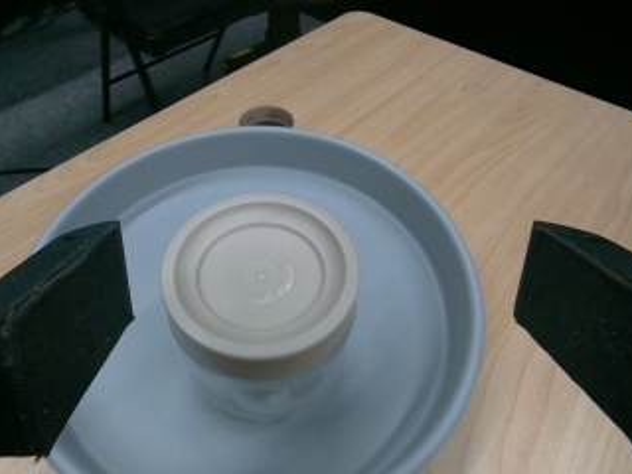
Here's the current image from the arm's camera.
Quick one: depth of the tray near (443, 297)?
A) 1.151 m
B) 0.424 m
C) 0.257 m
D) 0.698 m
C)

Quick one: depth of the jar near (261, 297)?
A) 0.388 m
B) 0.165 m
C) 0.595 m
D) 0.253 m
B)

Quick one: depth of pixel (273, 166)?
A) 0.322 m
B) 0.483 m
A)

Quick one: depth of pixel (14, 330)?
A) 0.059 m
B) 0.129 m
A)

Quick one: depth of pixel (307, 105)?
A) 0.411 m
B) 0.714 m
A)

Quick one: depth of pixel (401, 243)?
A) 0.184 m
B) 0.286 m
B)

